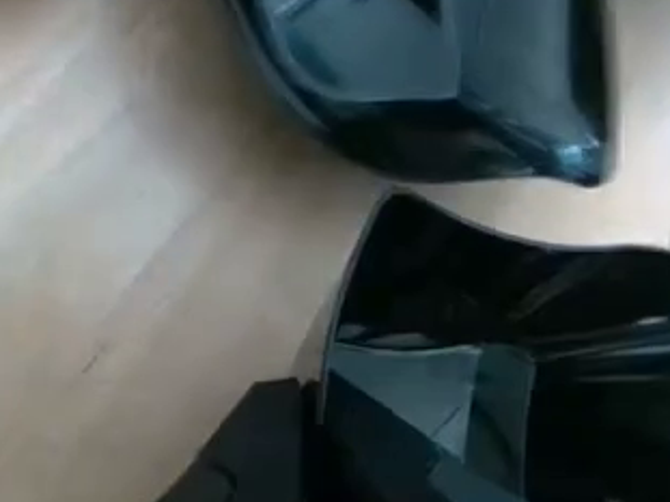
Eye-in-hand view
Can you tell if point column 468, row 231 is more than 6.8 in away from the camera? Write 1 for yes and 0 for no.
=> 0
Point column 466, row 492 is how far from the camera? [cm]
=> about 7 cm
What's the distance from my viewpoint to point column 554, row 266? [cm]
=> about 14 cm
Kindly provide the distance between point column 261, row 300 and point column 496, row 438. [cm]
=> about 5 cm
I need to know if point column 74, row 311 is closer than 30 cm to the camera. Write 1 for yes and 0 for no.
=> 1
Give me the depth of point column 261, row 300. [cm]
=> about 13 cm
